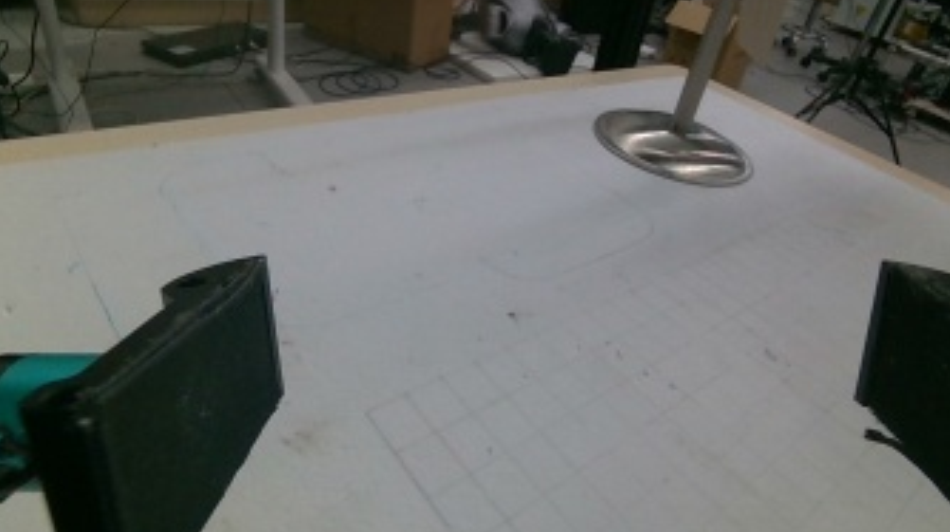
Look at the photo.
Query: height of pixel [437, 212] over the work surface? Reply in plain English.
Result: Pixel [437, 212] is 0.0 cm above the work surface.
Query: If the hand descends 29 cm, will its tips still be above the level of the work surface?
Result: Nope
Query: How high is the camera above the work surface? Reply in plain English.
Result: The lens's height over the work surface is 21.3 cm.
